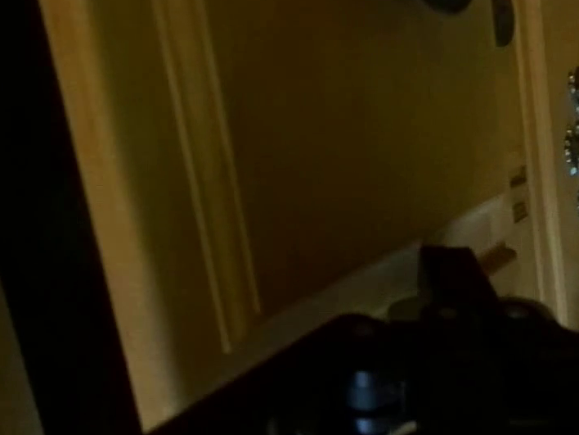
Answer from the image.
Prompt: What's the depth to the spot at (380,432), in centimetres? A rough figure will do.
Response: I'd say 12 centimetres.

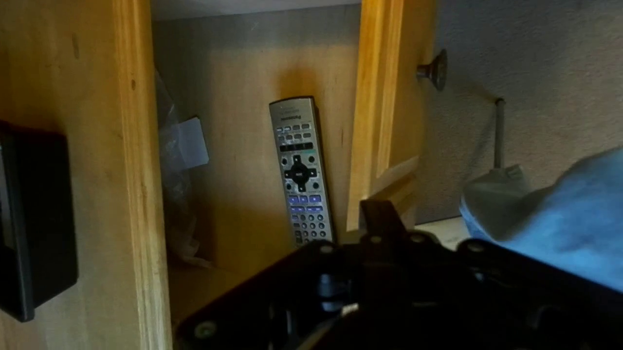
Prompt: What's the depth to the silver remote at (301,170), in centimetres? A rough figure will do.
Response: I'd say 38 centimetres.

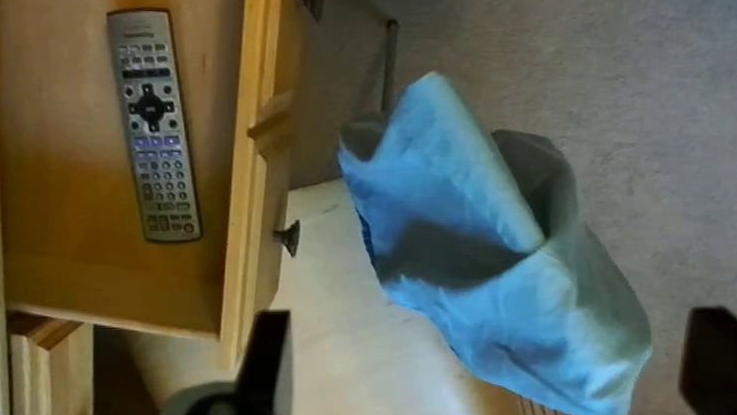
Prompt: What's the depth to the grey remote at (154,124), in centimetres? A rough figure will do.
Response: I'd say 62 centimetres.

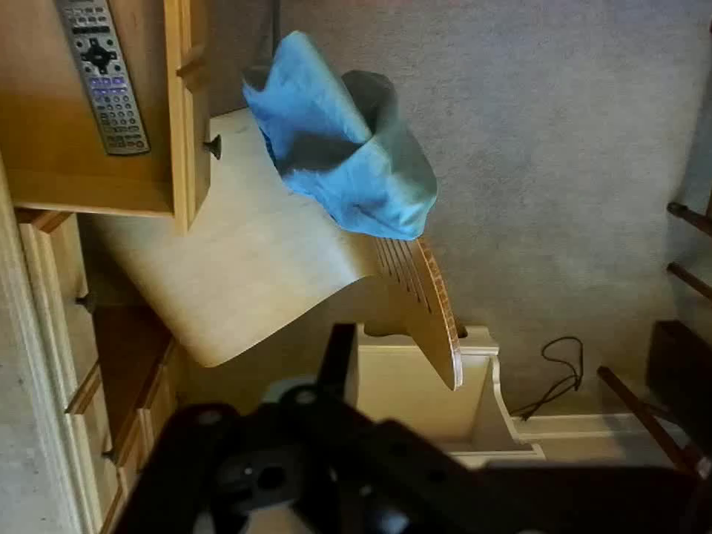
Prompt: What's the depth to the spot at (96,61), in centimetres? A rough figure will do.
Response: I'd say 67 centimetres.

